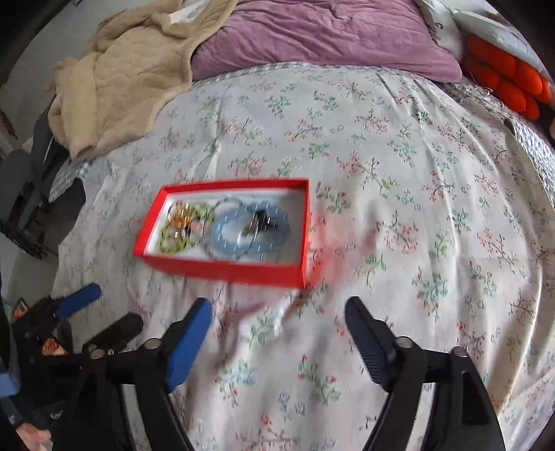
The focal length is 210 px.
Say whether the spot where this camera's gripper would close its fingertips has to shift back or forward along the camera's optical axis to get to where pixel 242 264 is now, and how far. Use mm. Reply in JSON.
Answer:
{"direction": "forward", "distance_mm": 41}

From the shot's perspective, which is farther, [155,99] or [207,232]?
[155,99]

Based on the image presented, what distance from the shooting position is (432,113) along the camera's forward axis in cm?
25.3

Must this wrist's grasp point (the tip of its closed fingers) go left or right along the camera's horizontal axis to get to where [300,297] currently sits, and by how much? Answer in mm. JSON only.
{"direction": "right", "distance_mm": 20}

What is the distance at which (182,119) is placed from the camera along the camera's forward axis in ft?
1.17

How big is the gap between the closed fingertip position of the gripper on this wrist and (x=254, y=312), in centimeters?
8.3

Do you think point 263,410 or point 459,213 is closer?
point 263,410

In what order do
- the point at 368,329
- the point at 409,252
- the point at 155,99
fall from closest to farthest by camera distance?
the point at 368,329 < the point at 409,252 < the point at 155,99

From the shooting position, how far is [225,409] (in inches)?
6.27

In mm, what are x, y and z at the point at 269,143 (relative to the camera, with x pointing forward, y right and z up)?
(308, -15, 158)

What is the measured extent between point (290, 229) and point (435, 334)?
0.18 meters

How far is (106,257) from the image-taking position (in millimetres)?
275

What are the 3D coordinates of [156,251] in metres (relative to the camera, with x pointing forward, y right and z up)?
(0.208, -0.134, -0.008)

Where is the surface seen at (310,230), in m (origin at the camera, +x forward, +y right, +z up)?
(0.240, 0.037, 0.015)

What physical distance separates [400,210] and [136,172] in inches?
18.77

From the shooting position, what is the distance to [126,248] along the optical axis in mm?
267

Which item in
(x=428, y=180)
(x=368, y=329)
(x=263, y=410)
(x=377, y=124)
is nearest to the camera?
(x=368, y=329)

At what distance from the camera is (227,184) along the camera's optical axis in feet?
0.72

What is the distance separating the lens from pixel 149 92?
0.42 meters

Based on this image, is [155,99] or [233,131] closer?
[233,131]

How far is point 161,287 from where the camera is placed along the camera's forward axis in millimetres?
232

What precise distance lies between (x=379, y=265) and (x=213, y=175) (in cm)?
25.3

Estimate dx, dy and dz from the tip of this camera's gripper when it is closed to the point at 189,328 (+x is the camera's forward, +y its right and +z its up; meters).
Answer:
(-0.046, -0.040, 0.000)

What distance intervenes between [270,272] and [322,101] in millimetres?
309

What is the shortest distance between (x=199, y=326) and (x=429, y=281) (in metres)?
0.21

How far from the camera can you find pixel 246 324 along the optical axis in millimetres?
198

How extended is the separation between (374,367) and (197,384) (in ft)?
0.61
